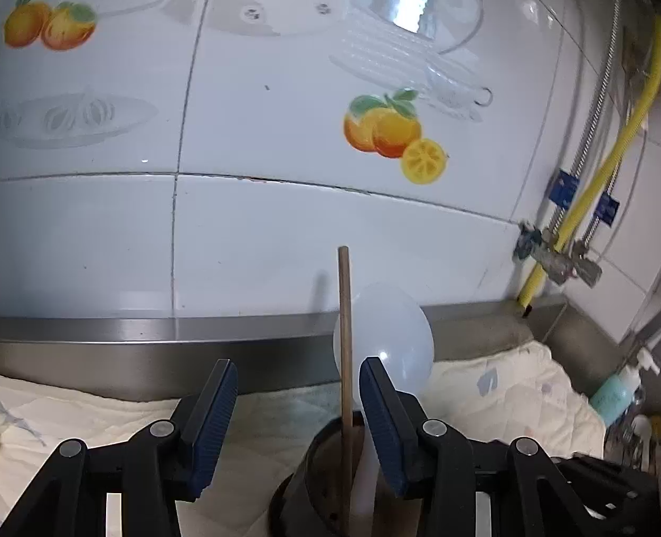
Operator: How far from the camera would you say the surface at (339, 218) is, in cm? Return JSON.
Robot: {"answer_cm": 23.6}
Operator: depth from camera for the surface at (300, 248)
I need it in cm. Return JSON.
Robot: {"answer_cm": 23.7}
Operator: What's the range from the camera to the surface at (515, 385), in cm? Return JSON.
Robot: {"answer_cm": 40.9}
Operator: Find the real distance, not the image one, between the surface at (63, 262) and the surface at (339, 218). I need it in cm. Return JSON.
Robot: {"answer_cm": 20.0}
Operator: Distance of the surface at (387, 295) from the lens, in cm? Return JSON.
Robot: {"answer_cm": 24.2}
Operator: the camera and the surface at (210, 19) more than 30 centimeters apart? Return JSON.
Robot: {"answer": false}
